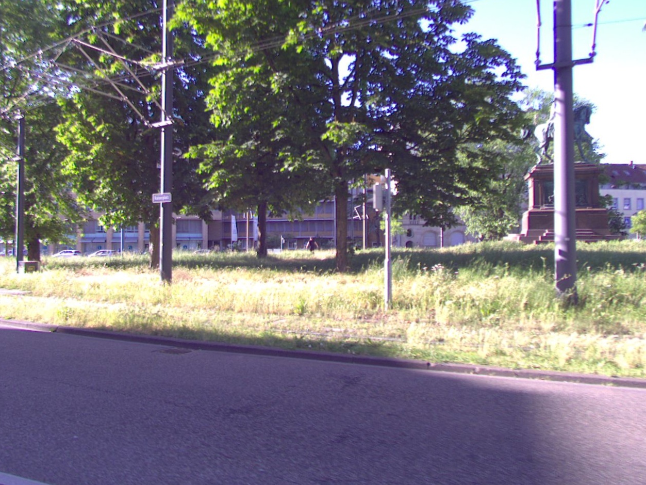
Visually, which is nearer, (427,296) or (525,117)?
(427,296)

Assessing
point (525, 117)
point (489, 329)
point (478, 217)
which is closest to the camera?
point (489, 329)

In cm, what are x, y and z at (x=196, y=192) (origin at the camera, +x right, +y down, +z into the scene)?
(-575, -222, 2306)

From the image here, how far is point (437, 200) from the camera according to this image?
1362 cm

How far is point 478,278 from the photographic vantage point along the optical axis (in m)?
12.6

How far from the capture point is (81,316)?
1007 centimetres

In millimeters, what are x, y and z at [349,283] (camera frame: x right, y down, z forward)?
(710, 1100, 14338)

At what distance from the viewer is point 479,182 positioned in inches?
634

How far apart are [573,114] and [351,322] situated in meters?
6.26

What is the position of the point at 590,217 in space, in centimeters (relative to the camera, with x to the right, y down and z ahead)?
(1806, -162, 3619)

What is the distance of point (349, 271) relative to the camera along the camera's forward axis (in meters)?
16.5

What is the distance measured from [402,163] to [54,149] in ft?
64.6

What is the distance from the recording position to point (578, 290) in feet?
36.0

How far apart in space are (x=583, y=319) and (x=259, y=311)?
265 inches

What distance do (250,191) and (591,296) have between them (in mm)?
10379

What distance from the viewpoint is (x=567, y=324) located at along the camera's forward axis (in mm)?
9850

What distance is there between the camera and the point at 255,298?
12.8 meters

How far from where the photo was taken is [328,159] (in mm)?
15483

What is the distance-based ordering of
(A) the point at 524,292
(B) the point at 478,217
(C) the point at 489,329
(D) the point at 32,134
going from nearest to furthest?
(C) the point at 489,329
(A) the point at 524,292
(D) the point at 32,134
(B) the point at 478,217

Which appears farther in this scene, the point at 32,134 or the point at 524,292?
the point at 32,134

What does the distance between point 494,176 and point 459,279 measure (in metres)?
3.00

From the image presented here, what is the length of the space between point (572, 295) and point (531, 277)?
211 cm

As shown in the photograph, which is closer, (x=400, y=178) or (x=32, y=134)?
(x=400, y=178)
